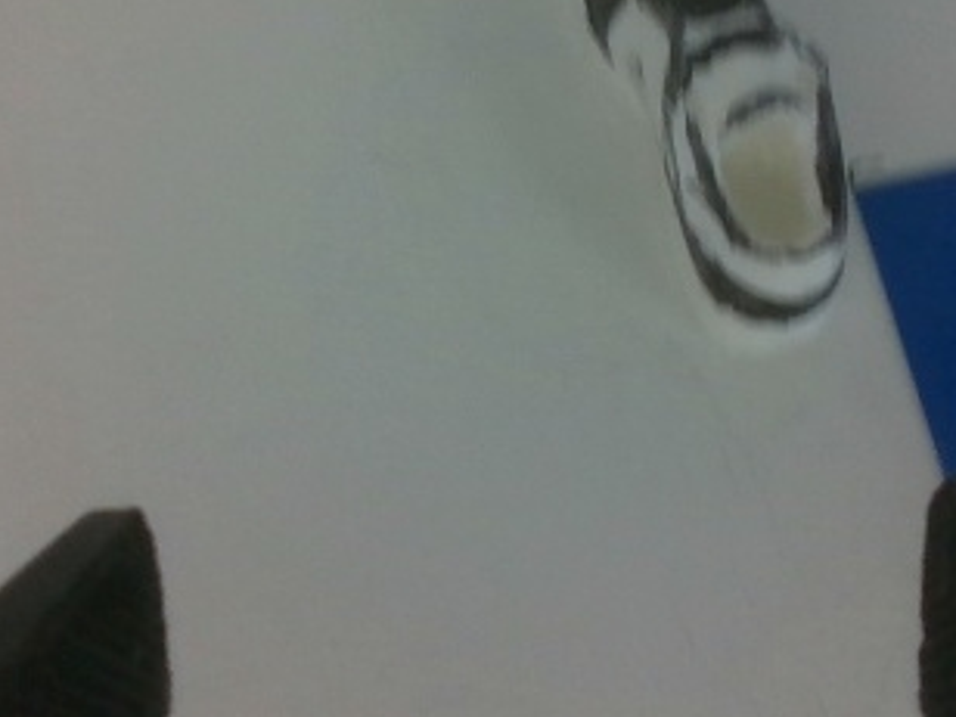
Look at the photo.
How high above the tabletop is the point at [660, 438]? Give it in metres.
Approximately 0.000 m
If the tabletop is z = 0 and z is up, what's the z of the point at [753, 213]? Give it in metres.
Approximately 0.061 m
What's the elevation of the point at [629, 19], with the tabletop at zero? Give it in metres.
Approximately 0.040 m
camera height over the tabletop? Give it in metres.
Approximately 0.412 m
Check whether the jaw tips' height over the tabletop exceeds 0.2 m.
Yes
